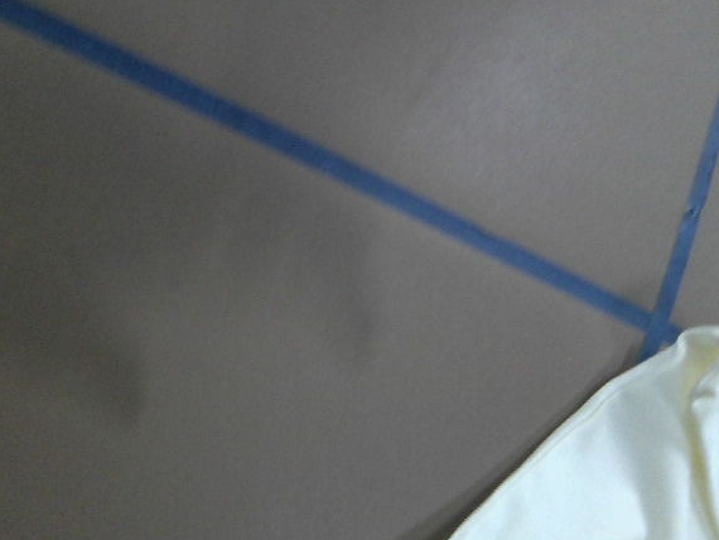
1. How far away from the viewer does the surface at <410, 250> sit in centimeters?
It's about 20.9 centimetres away.
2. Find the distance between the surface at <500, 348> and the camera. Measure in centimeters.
Its depth is about 22.5 centimetres.
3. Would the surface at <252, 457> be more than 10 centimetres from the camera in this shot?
Yes
